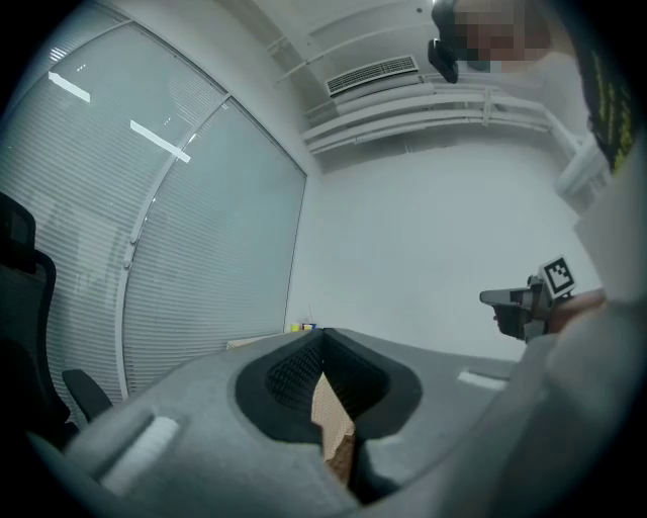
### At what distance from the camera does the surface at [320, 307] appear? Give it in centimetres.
Around 137 centimeters

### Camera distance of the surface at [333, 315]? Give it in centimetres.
Around 129 centimeters

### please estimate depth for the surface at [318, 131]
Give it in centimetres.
Around 134 centimeters

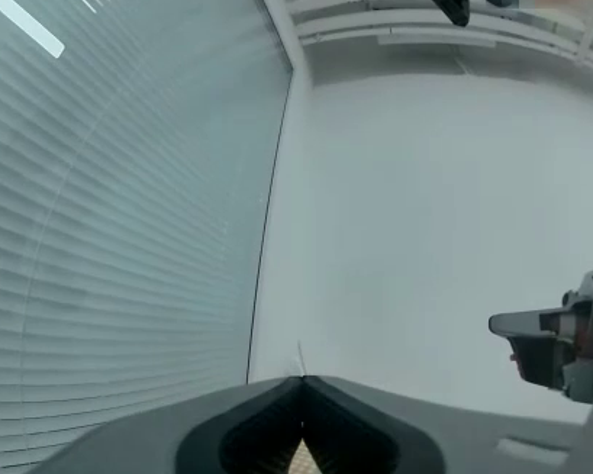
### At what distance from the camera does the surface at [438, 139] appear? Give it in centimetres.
Around 95 centimeters

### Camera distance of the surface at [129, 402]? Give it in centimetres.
Around 25 centimeters

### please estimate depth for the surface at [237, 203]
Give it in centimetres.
Around 61 centimeters

